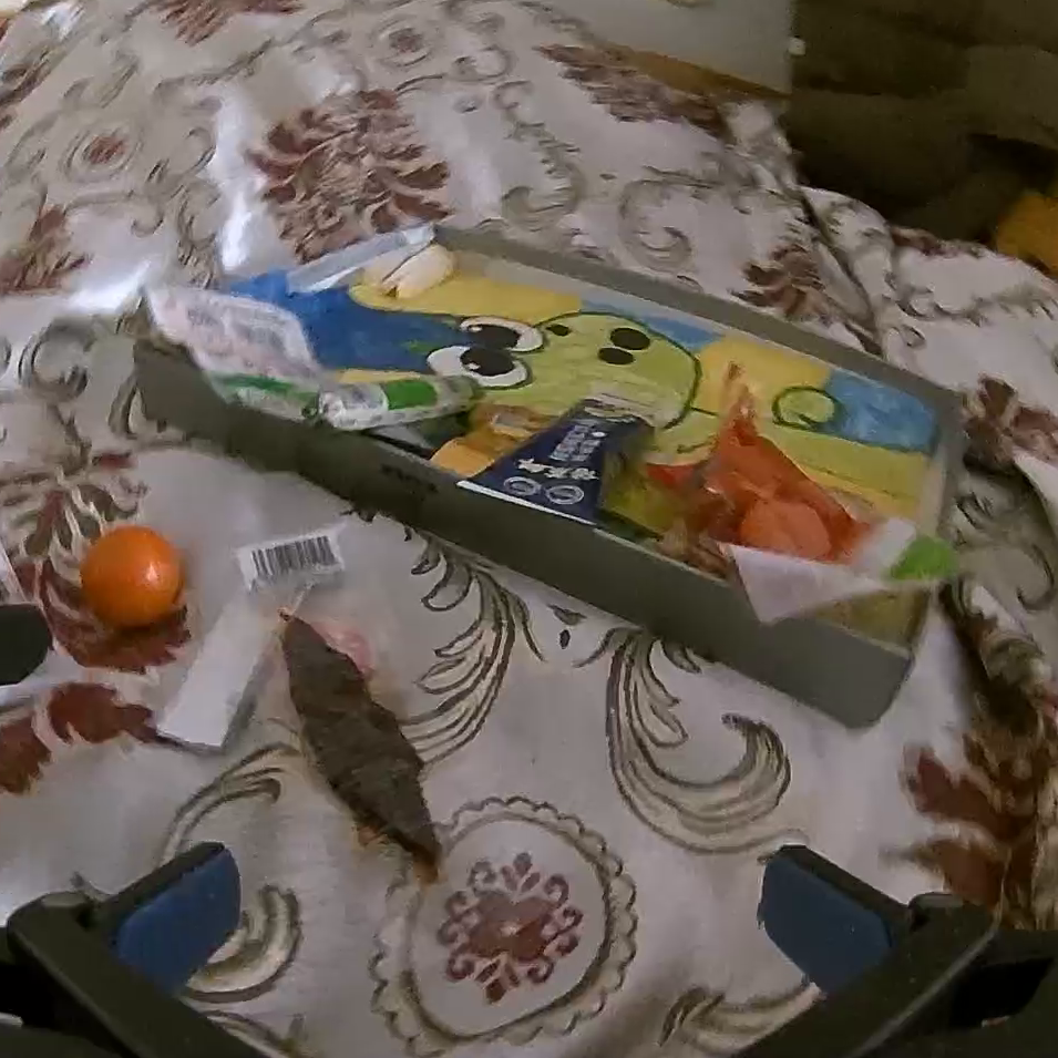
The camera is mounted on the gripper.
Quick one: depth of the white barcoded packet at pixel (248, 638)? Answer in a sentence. The range from the camera to the white barcoded packet at pixel (248, 638) is 25.2 cm.
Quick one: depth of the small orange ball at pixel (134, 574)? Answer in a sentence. The range from the camera to the small orange ball at pixel (134, 574) is 25.0 cm.
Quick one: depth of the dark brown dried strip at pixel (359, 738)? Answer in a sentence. The range from the camera to the dark brown dried strip at pixel (359, 738) is 22.7 cm.
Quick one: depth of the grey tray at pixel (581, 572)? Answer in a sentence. The range from the camera to the grey tray at pixel (581, 572) is 27.4 cm.
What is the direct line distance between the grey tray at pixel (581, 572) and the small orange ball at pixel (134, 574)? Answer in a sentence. The 3D distance between the grey tray at pixel (581, 572) and the small orange ball at pixel (134, 574) comes to 14.9 cm.
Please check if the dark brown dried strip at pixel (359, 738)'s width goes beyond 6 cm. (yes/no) No.
